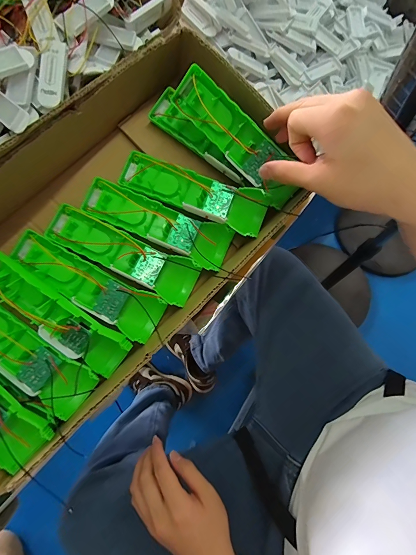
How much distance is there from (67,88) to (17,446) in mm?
327

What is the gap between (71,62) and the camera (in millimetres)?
278

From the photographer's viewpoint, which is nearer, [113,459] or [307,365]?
[307,365]

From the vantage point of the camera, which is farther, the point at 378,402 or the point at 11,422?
the point at 378,402

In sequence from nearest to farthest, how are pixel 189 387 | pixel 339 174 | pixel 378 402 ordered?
pixel 339 174, pixel 378 402, pixel 189 387

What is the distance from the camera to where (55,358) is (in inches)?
11.49

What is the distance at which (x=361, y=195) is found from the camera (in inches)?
9.14

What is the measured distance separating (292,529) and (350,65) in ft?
1.974

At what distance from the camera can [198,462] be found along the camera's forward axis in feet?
1.443

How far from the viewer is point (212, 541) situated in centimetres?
31.3

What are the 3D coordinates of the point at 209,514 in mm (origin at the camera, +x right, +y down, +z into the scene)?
(2, 254, 326)

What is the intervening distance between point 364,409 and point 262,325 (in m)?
0.227

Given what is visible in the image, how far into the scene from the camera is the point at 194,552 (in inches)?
12.11

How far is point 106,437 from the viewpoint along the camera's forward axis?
2.371 feet

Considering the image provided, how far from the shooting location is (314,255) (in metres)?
1.073

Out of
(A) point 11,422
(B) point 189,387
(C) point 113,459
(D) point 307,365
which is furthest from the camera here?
(B) point 189,387

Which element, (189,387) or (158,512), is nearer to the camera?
(158,512)

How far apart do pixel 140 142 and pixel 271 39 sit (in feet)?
0.719

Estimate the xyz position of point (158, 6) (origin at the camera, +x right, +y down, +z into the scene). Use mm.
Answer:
(-52, -281, 315)

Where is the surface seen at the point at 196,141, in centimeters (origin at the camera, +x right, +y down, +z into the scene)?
(-1.3, -15.5, 34.5)

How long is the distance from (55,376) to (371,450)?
0.313 m

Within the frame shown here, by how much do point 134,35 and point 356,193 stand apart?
274 millimetres

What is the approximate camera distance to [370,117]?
0.211m
